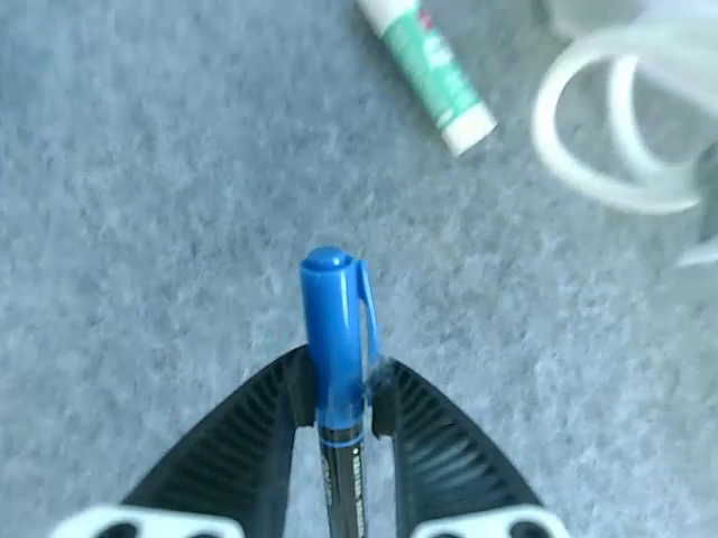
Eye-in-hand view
Which of the blue pen at column 336, row 326 and point column 129, row 268 is at the front, depth-wise?
A. point column 129, row 268
B. the blue pen at column 336, row 326
B. the blue pen at column 336, row 326
Which of point column 644, row 465 and point column 43, row 506 is at the front, depth-wise?
A. point column 43, row 506
B. point column 644, row 465
A. point column 43, row 506
Could you tell me how far apart point column 440, row 280 and the blue pen at column 336, row 326 really are?
A. 121 millimeters
B. 407 millimeters
C. 745 millimeters
D. 222 millimeters
A. 121 millimeters
what depth is point column 248, row 293 at
A. 44 millimeters
B. 210 millimeters
C. 97 millimeters
D. 20 millimeters
B. 210 millimeters
Straight-line distance, point column 43, row 506 to point column 267, row 20?
A. 440 millimeters
B. 50 millimeters
C. 103 millimeters
D. 213 millimeters
D. 213 millimeters
How far back from the lens is point column 181, row 378?
A. 872 millimeters
B. 422 millimeters
C. 204 millimeters
D. 99 millimeters
C. 204 millimeters
